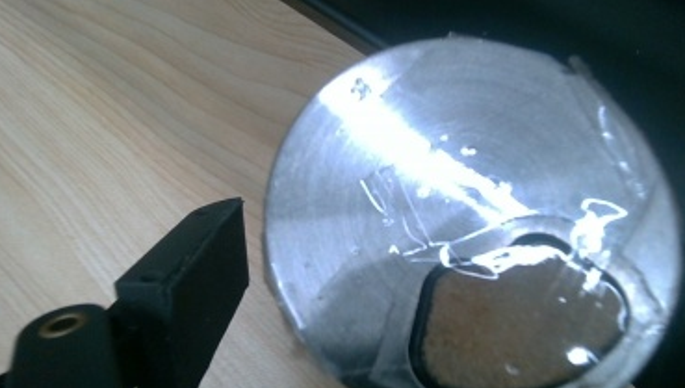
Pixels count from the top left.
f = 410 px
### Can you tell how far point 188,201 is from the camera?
Close to 0.16 meters.

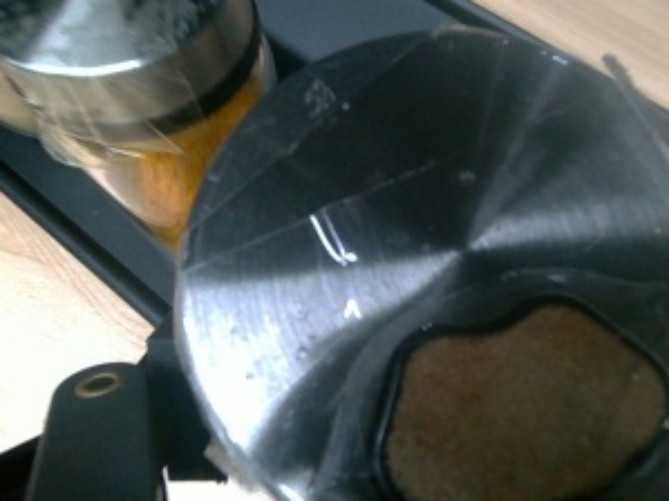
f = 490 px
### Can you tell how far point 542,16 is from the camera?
Close to 0.27 meters.

